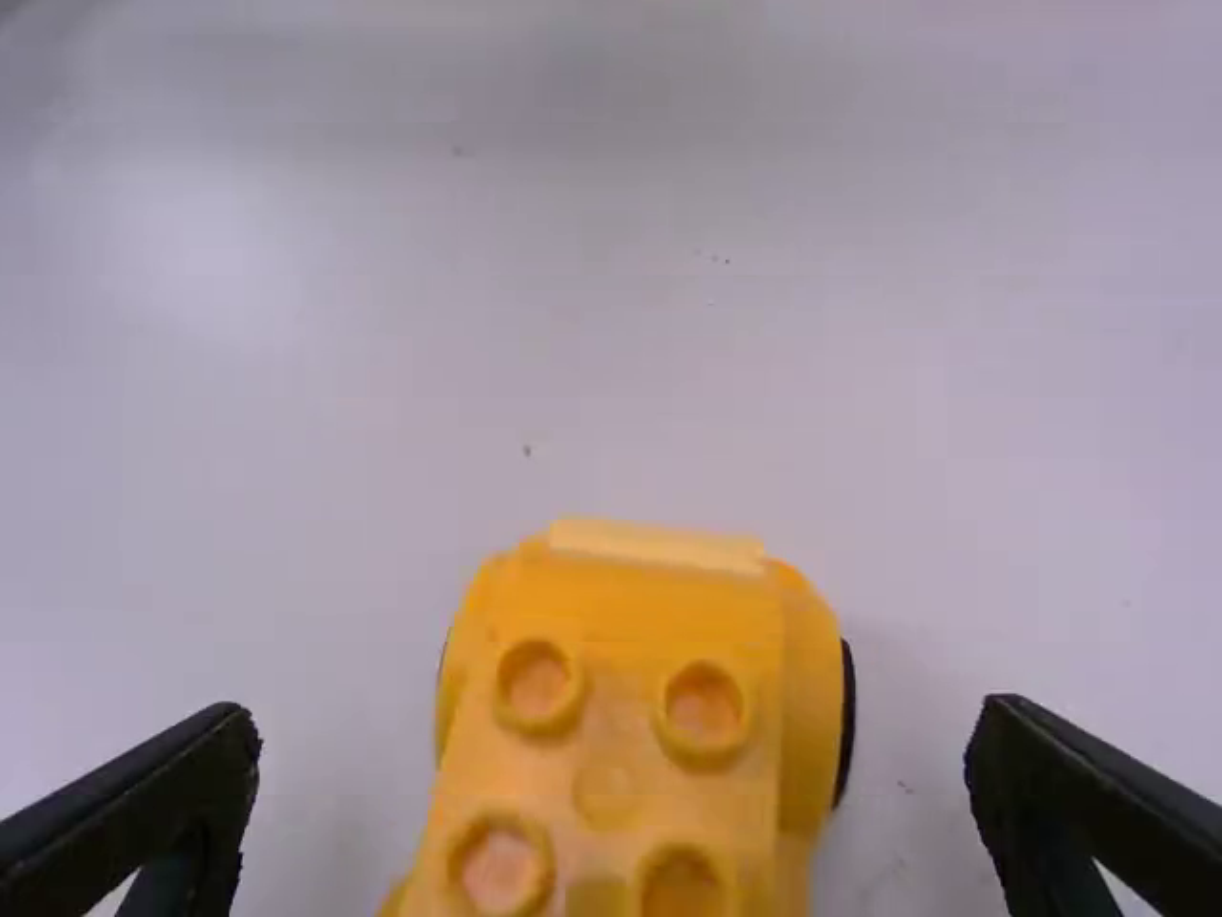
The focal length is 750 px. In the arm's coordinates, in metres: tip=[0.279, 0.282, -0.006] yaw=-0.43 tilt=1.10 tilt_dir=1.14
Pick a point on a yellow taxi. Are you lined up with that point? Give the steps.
Yellow taxi: pixel (623, 660)
Where the gripper would land if lowered straight down: (618, 742)
Error right in the picture ≈ 0.001 m
Error up in the picture ≈ 0.004 m
Picture right, in the arm's axes = (cos(yaw), sin(yaw)) = (cos(-0.43), sin(-0.43)) = (0.909, -0.417)
Picture up, in the arm's axes = (-sin(yaw), cos(yaw)) = (0.417, 0.909)
Move = error right × picture right + error up × picture up = 0.001 × (0.909, -0.417) + 0.004 × (0.417, 0.909) = (0.003, 0.003) m
Target = tip + move = (0.279, 0.282) + (0.003, 0.003) = (0.282, 0.285) m
Length of the move = √(0.003² + 0.003²) = 0.004 m
Lined up (within 0.02 m)? 0.004 < 0.02, so yes
